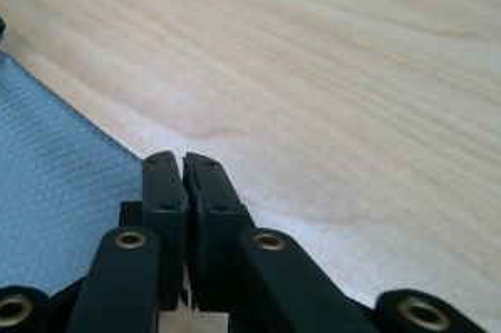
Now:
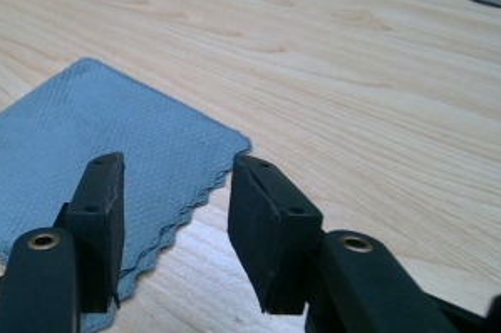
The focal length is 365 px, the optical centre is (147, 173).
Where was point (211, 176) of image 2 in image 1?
hidden
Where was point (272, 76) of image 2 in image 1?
[306, 18]
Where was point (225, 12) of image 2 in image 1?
out of view
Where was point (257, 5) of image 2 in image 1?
out of view
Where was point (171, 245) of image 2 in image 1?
hidden
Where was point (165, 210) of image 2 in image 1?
hidden
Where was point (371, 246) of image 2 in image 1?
on the gripper
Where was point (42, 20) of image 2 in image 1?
out of view
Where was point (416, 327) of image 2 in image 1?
on the gripper
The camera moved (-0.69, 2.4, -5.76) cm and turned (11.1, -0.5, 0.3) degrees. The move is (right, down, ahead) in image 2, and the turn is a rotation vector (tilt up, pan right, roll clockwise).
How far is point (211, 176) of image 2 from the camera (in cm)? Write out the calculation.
Same point in image 1: hidden, so can't triangulate
Depth ≈ 17.5 cm
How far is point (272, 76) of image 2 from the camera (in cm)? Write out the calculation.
Same point in image 1: (306, 18)
Lens distortion: small
Without the rotation = (306, 18) rotated by (-11.1, 0.5, -0.3) degrees = (300, 95)
Shift in x = 300 − 272 = 28 px
Pixels from centre = 300 − 147 = 153 px
Depth = (focal length × move right − pixels from centre × move ahead) ÷ shift = (365 × (-0.69) − 153 × (-5.76)) ÷ 28 = (-251.85 − (-881.28)) ÷ 28 = 629.43 ÷ 28 = 22.5 cm
